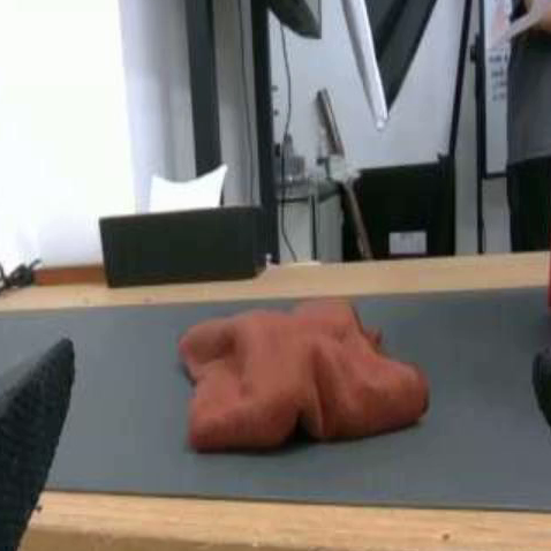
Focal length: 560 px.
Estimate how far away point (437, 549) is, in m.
0.205
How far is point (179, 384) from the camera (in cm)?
39.5
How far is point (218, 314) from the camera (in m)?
0.595
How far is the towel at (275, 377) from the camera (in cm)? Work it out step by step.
True size ≈ 12.0 cm
Edges: (191, 388), (404, 361)
Size in pixels = √((404 - 191)² + (388 - 361)²) = 215 px
Depth = focal length · true size / size in pixels = 560 · 12.0 / 215 = 31.3 cm
